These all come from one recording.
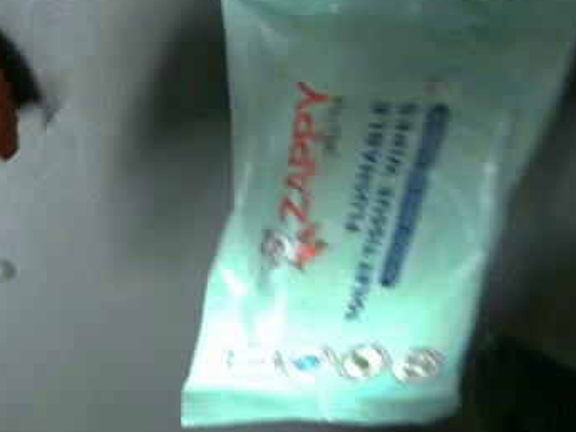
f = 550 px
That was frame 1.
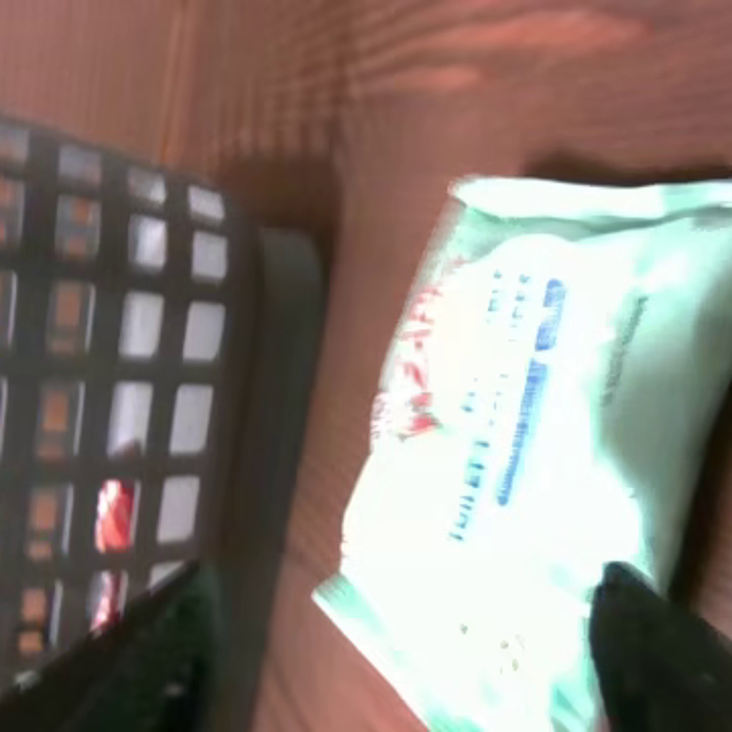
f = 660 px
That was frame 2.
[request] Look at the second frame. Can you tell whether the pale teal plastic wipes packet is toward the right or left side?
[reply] right
